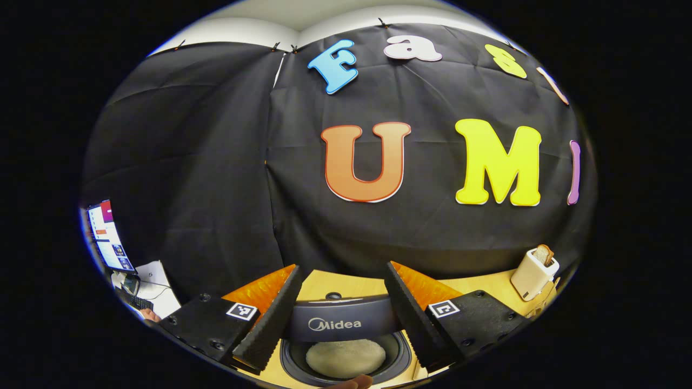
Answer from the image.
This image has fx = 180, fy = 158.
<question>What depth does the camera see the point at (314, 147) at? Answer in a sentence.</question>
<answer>It's about 0.588 metres away.</answer>
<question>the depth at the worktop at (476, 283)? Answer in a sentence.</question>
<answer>That's 0.401 metres.</answer>
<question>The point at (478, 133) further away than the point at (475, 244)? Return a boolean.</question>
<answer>false</answer>
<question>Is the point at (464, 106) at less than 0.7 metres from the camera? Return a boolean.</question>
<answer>true</answer>
